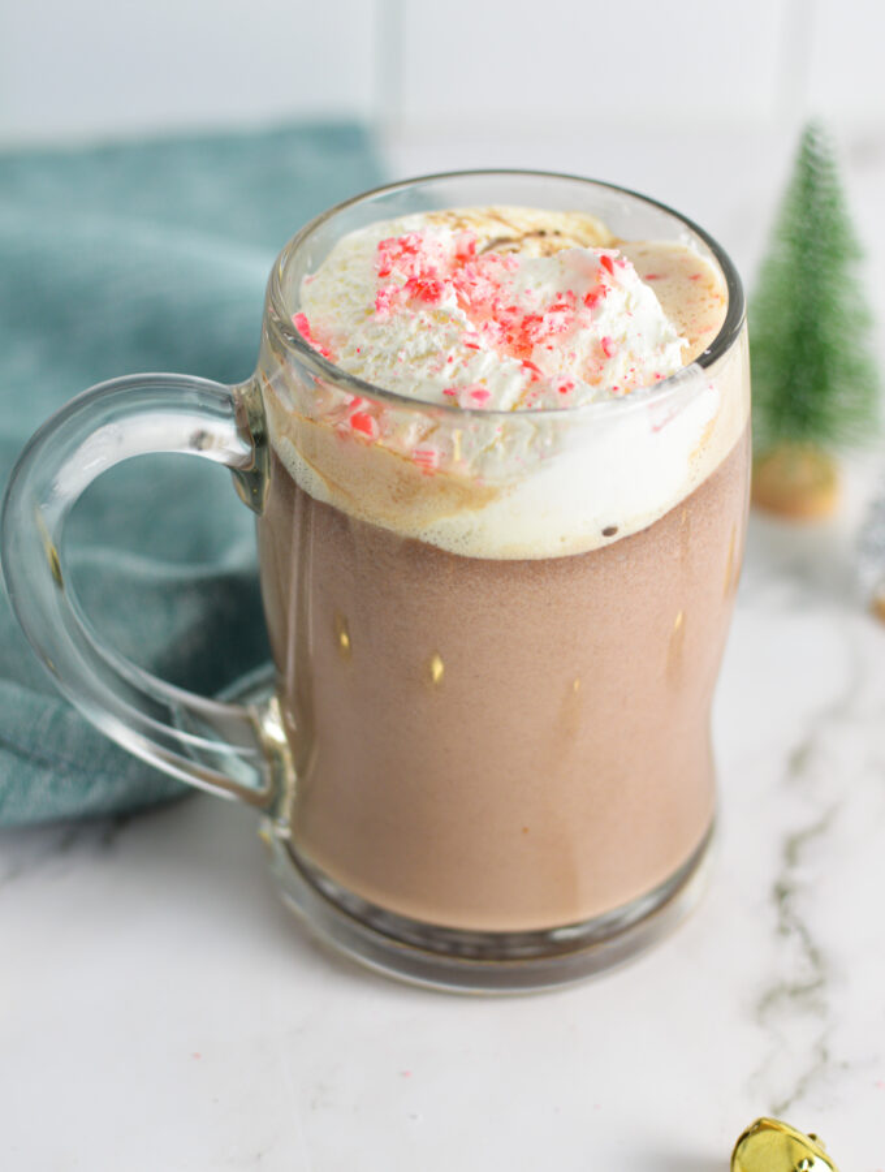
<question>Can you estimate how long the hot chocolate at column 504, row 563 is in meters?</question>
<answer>about 0.115 metres</answer>
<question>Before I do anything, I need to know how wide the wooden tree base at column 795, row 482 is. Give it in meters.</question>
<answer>about 0.020 metres</answer>
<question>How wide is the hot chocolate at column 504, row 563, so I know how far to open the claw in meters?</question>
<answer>about 0.076 metres</answer>
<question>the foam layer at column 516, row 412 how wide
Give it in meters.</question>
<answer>about 0.074 metres</answer>
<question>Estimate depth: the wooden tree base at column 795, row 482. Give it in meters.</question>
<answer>about 0.520 metres</answer>
